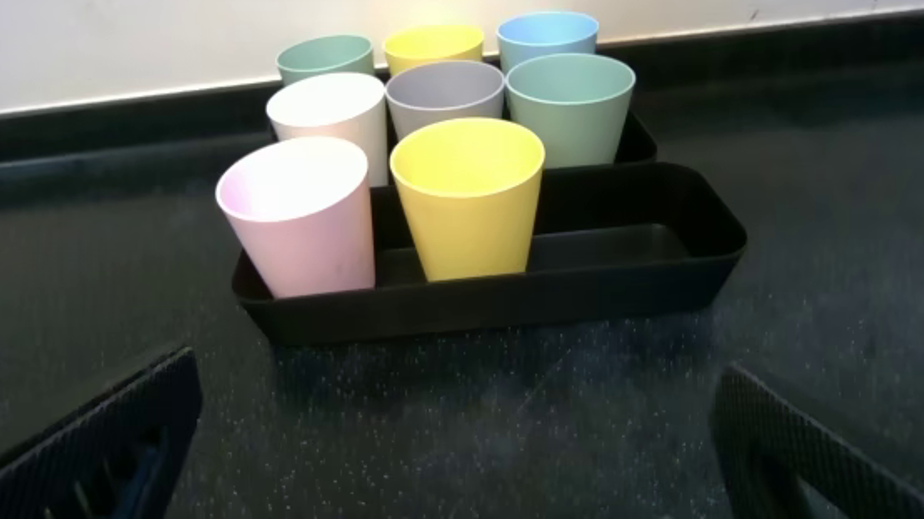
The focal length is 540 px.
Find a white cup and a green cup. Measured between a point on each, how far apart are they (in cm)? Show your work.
White cup: at (311, 107), depth ≈ 36.7 cm
Green cup: at (569, 87), depth ≈ 36.9 cm
Gap across the image ≈ 17.6 cm
Depth gap = 36.9 − 36.7 = 0.2 cm
Total distance = √(gap across the image² + depth gap²) = √(17.6² + 0.2²) = 17.6 cm
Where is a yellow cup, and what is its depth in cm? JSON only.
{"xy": [466, 161], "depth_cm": 29.8}
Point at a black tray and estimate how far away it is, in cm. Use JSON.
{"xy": [641, 236], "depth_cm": 33.3}
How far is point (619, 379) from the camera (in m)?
0.26
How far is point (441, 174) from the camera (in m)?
0.30
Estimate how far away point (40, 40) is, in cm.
47.1
